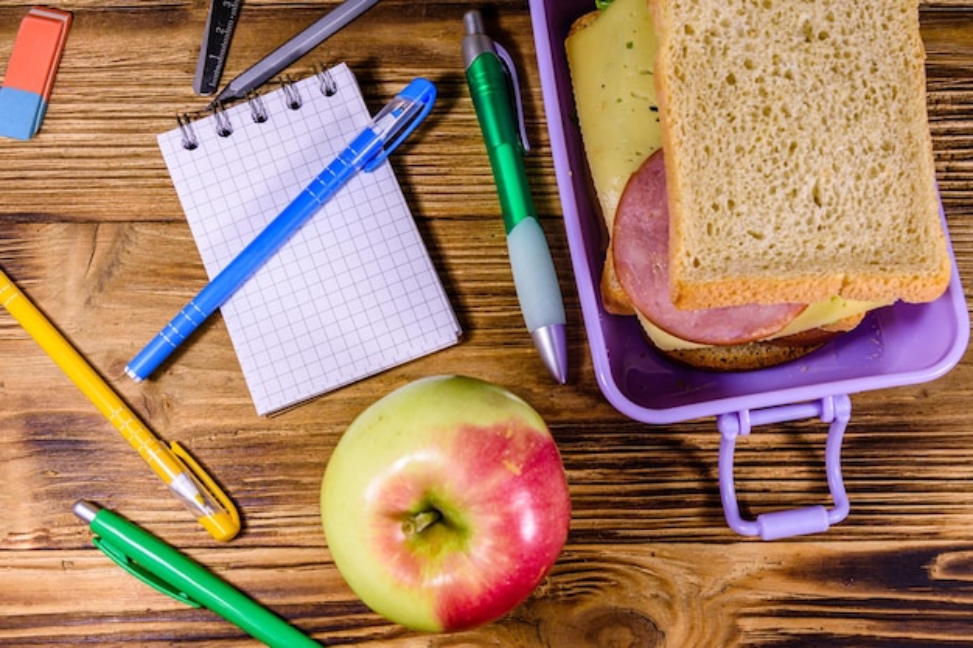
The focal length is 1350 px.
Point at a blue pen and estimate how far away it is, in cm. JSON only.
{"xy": [292, 221], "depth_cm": 48.7}
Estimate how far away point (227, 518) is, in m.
0.480
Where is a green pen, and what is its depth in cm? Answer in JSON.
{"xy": [515, 190], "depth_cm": 48.6}
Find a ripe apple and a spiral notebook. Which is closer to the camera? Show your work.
Ripe apple: at (445, 504), depth ≈ 42.5 cm
Spiral notebook: at (327, 263), depth ≈ 49.4 cm
Depths: 42.5 < 49.4
Closer to the camera: ripe apple
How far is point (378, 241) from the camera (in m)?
0.494
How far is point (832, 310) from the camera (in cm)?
45.6
